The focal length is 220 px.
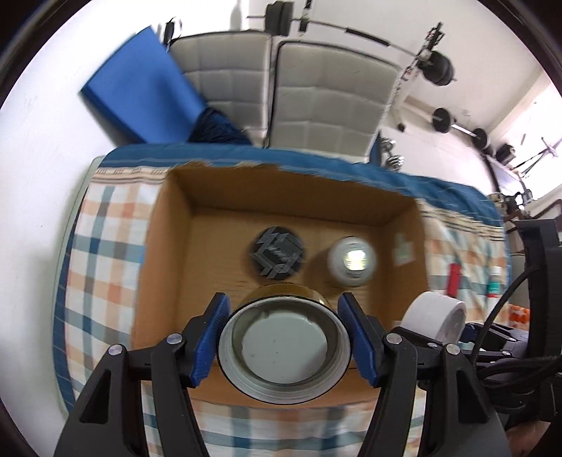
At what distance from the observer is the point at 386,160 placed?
124.3 centimetres

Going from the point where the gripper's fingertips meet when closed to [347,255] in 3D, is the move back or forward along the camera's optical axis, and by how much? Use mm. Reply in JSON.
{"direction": "forward", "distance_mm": 132}

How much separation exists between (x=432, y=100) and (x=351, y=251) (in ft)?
8.154

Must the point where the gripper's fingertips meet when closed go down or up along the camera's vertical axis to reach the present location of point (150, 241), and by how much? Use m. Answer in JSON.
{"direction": "up", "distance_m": 0.033}

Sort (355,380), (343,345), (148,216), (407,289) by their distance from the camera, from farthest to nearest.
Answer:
(148,216), (407,289), (355,380), (343,345)

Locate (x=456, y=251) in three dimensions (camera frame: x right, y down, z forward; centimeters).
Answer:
(36.4, 2.4, 33.9)

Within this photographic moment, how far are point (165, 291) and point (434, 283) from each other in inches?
17.30

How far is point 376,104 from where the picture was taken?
0.547 m

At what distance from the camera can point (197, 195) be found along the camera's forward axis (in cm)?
28.7

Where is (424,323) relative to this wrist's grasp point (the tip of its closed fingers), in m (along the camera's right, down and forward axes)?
(0.115, 0.032, 0.006)

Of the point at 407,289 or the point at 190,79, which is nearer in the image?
the point at 407,289

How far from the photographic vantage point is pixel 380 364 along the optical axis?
61 mm

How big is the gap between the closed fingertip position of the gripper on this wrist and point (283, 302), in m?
0.044

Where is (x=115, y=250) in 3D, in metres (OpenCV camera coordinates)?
(-0.275, 0.017, 0.282)

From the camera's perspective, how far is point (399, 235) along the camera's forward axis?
11.33 inches

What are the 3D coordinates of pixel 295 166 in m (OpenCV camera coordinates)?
(0.025, -0.127, 0.357)

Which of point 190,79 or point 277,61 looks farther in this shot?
point 190,79

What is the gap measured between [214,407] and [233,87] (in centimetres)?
86.2

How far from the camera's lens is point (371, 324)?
0.081 m

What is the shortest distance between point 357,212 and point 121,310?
0.395 meters

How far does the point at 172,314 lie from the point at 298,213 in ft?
0.767

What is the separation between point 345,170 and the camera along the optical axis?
1.196 feet

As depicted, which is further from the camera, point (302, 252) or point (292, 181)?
point (302, 252)

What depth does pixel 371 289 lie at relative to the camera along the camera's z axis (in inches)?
12.21

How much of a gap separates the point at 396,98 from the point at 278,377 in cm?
221.2

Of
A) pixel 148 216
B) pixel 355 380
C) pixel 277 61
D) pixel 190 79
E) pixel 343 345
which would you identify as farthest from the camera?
pixel 190 79

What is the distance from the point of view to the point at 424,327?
135 mm
